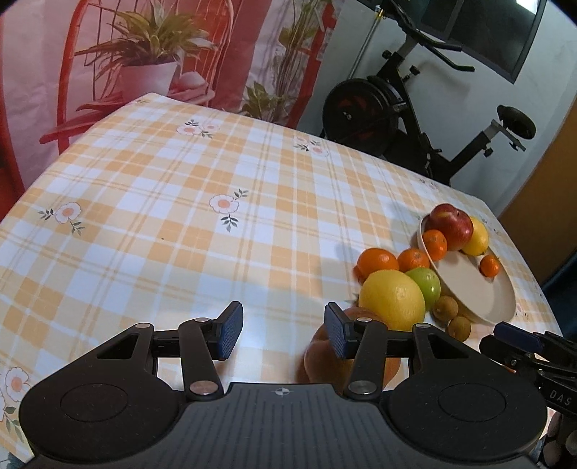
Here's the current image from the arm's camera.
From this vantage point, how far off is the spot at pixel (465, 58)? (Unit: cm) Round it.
92 centimetres, roughly.
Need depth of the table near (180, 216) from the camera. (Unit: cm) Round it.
Somewhere near 24 centimetres.
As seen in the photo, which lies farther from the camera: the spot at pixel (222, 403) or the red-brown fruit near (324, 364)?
The red-brown fruit near (324, 364) is deeper.
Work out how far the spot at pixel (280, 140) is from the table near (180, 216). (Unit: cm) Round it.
Roughly 24 centimetres.
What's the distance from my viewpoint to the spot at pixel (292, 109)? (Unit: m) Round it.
0.94 metres.
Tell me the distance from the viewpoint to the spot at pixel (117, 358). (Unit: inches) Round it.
Roughly 3 inches.
